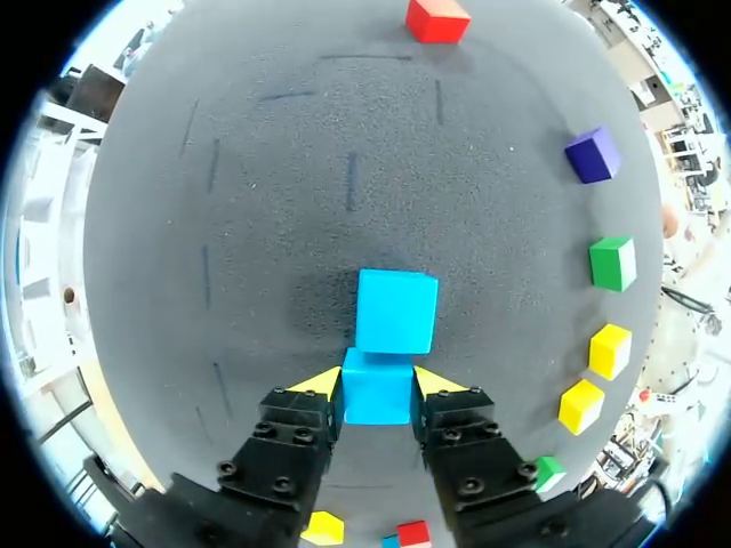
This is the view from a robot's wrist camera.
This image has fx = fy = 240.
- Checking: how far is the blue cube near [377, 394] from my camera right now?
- 0.096 m
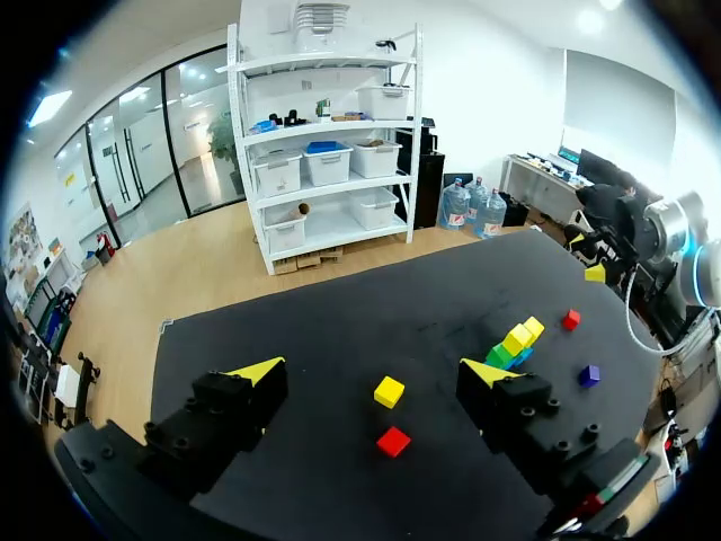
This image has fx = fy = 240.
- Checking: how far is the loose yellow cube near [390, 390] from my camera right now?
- 0.289 m
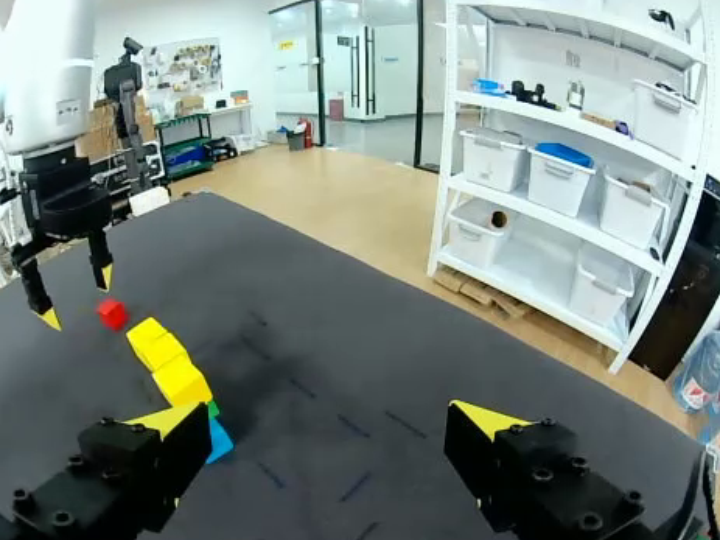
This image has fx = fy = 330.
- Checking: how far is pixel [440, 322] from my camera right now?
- 0.390 m
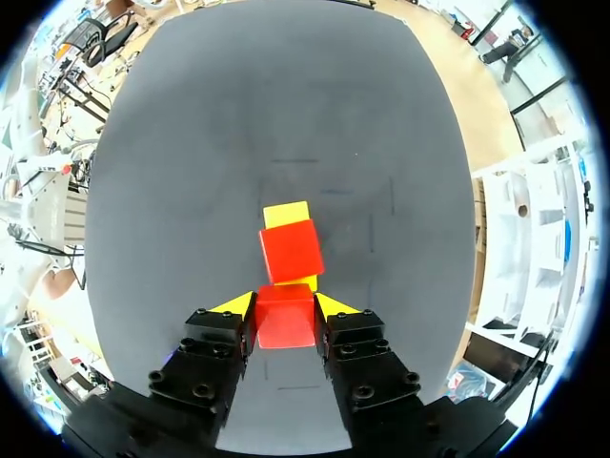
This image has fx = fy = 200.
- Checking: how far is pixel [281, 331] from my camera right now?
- 0.094 m
